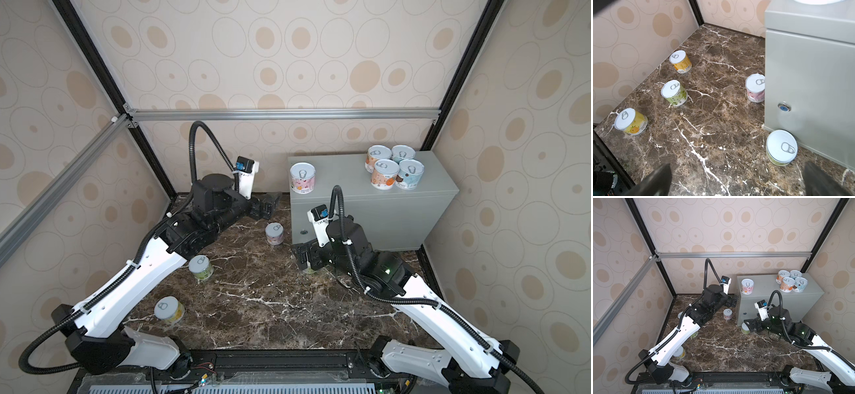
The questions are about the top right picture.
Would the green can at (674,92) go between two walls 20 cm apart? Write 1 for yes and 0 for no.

1

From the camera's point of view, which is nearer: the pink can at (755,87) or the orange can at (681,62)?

The pink can sits closer.

